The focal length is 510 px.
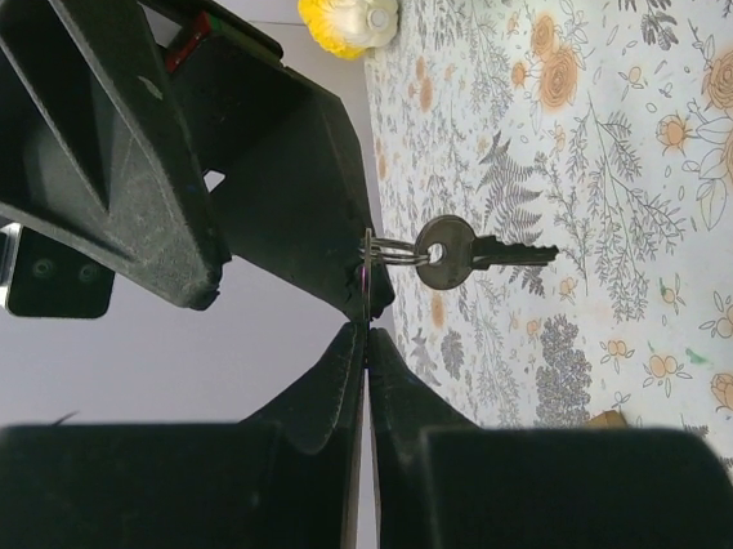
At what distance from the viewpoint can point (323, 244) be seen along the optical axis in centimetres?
15.2

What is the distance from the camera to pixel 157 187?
97 mm

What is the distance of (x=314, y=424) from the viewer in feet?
0.252

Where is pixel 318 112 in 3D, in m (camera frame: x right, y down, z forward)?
(-0.015, -0.052, 0.162)

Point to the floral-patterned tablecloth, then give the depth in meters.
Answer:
(640, 154), 0.295 meters

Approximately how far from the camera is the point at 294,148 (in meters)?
0.166

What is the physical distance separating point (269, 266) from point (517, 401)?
1.133 feet

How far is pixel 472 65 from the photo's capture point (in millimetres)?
493

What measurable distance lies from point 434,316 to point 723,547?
59.7 centimetres

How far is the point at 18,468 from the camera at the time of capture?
0.032 meters

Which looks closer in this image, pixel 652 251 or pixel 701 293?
pixel 701 293

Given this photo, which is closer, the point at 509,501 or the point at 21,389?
the point at 509,501

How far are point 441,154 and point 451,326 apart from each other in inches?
7.78

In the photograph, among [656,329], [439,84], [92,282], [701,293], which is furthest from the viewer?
[439,84]

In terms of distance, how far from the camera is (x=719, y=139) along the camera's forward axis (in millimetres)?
247

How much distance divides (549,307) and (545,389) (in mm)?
67

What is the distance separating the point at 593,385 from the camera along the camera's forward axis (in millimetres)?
346

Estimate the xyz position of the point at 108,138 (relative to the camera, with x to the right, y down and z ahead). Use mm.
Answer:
(-56, -30, 110)
